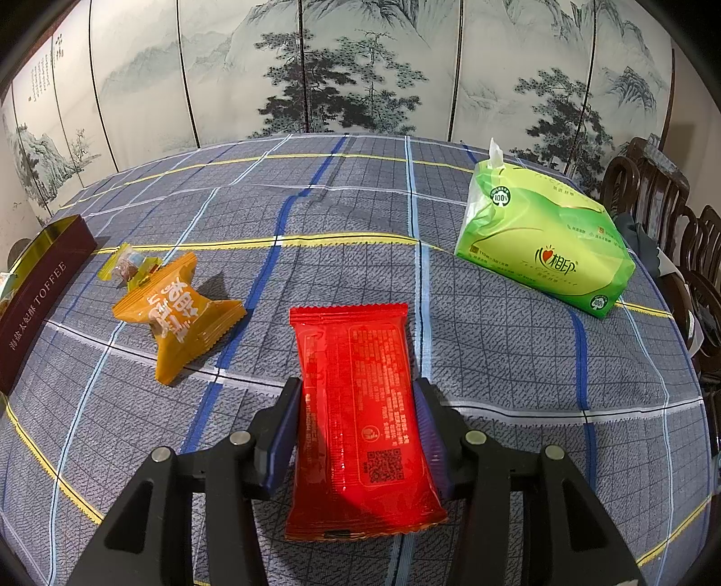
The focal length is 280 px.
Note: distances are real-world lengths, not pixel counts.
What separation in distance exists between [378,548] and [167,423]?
116 mm

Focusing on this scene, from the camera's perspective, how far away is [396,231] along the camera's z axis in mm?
208

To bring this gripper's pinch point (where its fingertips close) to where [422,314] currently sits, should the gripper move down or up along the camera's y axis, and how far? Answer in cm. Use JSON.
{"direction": "up", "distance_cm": 3.5}

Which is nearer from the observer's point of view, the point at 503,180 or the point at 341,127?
the point at 503,180

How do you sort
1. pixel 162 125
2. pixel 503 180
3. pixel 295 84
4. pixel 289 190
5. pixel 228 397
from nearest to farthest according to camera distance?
pixel 228 397 < pixel 503 180 < pixel 289 190 < pixel 295 84 < pixel 162 125

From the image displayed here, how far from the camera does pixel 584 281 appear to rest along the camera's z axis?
0.450ft

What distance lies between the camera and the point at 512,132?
71.1cm

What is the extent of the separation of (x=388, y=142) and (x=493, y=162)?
272 mm

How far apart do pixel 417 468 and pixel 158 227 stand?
0.313 meters

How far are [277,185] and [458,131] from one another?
2.742ft

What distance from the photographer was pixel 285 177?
285 millimetres

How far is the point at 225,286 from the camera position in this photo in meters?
0.172

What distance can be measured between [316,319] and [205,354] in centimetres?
6.8

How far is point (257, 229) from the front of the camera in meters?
0.210

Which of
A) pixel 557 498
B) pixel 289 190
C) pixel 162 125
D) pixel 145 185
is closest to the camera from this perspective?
pixel 557 498

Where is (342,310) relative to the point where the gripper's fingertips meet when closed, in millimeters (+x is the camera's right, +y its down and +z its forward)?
(-8, -37, 10)

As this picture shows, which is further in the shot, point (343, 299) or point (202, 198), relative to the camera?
point (202, 198)

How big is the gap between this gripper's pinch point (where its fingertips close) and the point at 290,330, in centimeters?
4.9

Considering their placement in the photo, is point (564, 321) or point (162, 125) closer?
point (564, 321)

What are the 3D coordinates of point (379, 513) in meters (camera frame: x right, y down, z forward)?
(0.008, 0.069, 0.076)

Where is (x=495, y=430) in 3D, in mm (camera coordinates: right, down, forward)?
(66, 56, 111)

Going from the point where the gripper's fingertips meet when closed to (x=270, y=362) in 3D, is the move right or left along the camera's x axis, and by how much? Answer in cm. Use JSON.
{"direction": "left", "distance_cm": 4.5}

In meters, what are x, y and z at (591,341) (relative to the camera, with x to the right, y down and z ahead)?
(0.155, 0.019, 0.132)

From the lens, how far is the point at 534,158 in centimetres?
75.5

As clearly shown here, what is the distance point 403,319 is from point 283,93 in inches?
36.94

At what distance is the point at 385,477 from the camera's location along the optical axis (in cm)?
8.5

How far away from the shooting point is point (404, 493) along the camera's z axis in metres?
0.081
